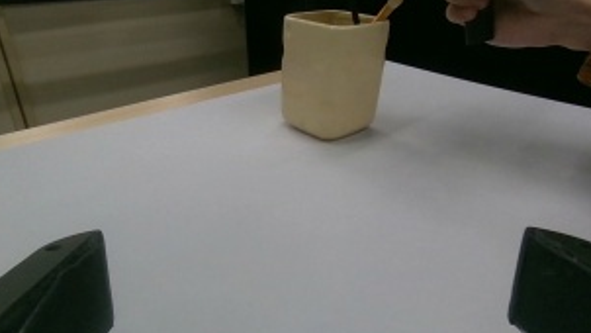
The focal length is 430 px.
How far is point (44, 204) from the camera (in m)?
0.32
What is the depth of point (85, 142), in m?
0.42
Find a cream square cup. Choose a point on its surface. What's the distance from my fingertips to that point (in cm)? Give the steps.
Where the fingertips would meet: at (304, 245), depth ≈ 11.4 cm
Cream square cup: at (333, 47), depth ≈ 37.9 cm
Ahead = object depth − fingertip depth = 37.9 − 11.4 = 26.5 cm
Right of the fingertips ≈ 4.8 cm
Down from the fingertips ≈ -15.9 cm
Total distance = √(ahead² + right² + down²) = √(26.5² + 4.8² + (-15.9)²) = 31.3 cm
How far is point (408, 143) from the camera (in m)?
0.44
